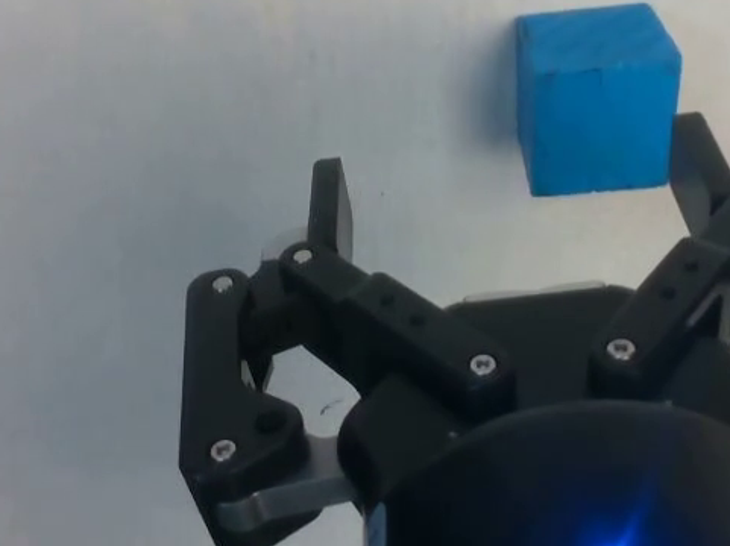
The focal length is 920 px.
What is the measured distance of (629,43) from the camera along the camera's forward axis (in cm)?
31.5

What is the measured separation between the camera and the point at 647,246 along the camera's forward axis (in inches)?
15.96

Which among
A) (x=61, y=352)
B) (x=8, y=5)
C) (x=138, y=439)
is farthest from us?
(x=138, y=439)

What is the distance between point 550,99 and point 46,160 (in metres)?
0.211

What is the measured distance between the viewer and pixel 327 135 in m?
0.380

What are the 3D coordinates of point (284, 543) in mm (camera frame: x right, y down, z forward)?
(-47, 158, 539)

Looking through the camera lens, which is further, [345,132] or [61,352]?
[61,352]

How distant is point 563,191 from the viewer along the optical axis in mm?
331

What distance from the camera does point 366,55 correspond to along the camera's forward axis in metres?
0.358

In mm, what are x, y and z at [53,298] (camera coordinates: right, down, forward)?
(-144, 12, 435)

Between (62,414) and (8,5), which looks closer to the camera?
(8,5)

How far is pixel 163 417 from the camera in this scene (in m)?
0.481

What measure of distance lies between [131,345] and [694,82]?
0.280m

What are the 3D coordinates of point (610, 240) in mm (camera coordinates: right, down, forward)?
(109, -14, 405)

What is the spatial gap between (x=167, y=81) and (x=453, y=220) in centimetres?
13.1

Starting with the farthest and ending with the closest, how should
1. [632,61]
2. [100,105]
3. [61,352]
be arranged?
[61,352] > [100,105] > [632,61]

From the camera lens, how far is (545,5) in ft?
1.128

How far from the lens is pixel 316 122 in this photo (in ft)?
1.234

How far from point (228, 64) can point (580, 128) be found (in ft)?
0.457

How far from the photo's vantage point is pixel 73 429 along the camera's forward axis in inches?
19.18

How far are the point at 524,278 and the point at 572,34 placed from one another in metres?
0.126

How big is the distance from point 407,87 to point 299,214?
7.6cm

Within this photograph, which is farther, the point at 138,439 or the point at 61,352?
the point at 138,439
